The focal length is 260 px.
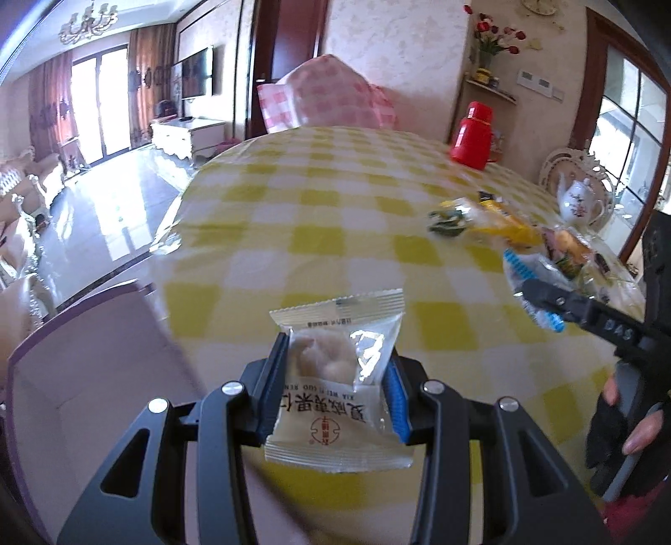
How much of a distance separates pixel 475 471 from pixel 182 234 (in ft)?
1.177

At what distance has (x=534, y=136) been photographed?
42.10 inches

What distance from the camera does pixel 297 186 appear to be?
391 millimetres

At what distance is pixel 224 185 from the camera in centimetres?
37.4

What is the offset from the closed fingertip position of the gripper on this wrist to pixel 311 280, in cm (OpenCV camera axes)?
(-2.1, -3.1, 10.4)

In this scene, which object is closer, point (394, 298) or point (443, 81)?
point (394, 298)

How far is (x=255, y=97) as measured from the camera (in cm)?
209.7

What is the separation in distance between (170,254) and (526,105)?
1.857 m

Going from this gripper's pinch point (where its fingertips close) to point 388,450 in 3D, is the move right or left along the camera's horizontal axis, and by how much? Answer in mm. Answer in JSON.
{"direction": "right", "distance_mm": 22}

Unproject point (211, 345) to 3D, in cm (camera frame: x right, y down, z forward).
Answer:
(-9.1, 5.1, 17.1)

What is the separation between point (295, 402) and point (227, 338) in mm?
105

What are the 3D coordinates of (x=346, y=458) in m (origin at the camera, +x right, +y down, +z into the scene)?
(0.005, 0.071, 0.083)

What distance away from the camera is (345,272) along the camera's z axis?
0.250 metres

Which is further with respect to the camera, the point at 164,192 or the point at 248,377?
the point at 164,192

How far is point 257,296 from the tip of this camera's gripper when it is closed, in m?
0.107

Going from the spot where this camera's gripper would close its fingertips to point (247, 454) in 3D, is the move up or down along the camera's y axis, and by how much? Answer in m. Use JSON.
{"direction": "down", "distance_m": 0.072}

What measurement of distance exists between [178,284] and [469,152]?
87.7 centimetres

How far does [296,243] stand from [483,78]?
1523 mm

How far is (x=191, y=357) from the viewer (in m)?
0.162

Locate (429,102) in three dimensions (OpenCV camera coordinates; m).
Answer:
(0.540, -0.989, 1.164)

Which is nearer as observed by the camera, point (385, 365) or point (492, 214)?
point (385, 365)

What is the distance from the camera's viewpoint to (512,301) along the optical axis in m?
0.250

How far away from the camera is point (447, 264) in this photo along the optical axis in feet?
0.928

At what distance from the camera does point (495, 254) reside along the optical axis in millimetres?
322

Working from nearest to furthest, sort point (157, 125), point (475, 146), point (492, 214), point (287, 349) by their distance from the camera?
1. point (287, 349)
2. point (492, 214)
3. point (475, 146)
4. point (157, 125)

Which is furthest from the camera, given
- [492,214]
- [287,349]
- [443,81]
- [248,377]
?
[443,81]

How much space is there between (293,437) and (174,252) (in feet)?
0.778
